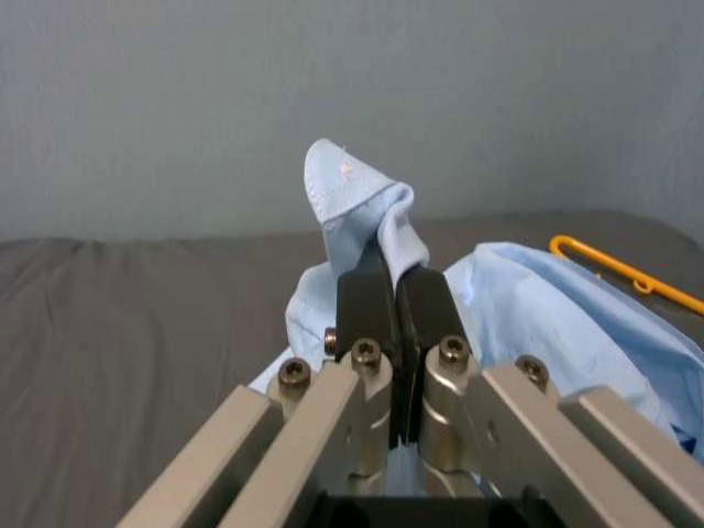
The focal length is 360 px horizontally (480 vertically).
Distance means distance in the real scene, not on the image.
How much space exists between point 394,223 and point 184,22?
449mm

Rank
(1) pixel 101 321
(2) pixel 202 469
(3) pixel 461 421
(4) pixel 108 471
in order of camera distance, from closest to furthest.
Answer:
(2) pixel 202 469
(3) pixel 461 421
(4) pixel 108 471
(1) pixel 101 321

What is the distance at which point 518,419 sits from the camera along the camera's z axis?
0.07 m

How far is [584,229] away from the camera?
58.4 cm

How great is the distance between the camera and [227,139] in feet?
1.71

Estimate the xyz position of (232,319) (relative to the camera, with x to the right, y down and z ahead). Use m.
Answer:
(-0.134, 0.046, 0.412)

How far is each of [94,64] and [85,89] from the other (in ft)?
0.10

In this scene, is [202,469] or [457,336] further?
[457,336]

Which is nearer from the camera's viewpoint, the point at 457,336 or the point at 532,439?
the point at 532,439

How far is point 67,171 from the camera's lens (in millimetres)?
514

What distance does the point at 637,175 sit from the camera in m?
0.63

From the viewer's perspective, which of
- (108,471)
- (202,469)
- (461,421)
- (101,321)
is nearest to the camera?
(202,469)

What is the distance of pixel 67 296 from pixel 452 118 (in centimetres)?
55.9

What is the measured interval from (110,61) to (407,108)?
0.41 m

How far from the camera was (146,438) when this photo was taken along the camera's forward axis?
307 mm

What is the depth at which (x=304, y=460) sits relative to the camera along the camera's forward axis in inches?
2.48

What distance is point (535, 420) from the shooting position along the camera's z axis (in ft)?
0.22

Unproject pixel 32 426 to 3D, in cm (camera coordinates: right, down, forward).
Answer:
(-28.2, 10.7, 31.5)

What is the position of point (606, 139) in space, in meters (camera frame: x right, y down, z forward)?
(0.432, -0.160, 0.593)

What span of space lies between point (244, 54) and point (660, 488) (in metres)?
0.52

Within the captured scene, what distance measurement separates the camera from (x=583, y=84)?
1.801 ft

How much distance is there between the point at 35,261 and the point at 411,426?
0.60m
